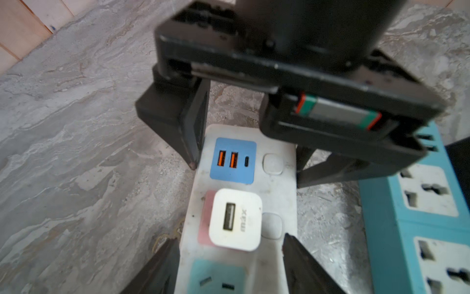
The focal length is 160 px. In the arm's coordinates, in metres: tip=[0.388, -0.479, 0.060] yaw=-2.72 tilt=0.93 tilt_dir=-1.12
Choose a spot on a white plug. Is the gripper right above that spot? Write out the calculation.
White plug: at (237, 208)
Spot straight below the gripper: (231, 243)
Offset right in the picture ≈ 0.004 m
Offset up in the picture ≈ 0.016 m
Picture right, in the arm's axes = (cos(yaw), sin(yaw)) = (cos(-2.72), sin(-2.72)) = (-0.912, -0.409)
Picture up, in the arm's axes = (-sin(yaw), cos(yaw)) = (0.409, -0.912)
Move = offset right * picture right + offset up * picture up = 0.004 * (-0.912, -0.409) + 0.016 * (0.409, -0.912) = (0.003, -0.016) m
New position = tip + move = (0.388, -0.479) + (0.003, -0.016) = (0.391, -0.495) m
Length of the move = sqrt(0.003^2 + (-0.016)^2) = 0.016 m
Lined up (within 0.02 m)? 0.016 < 0.02, so yes
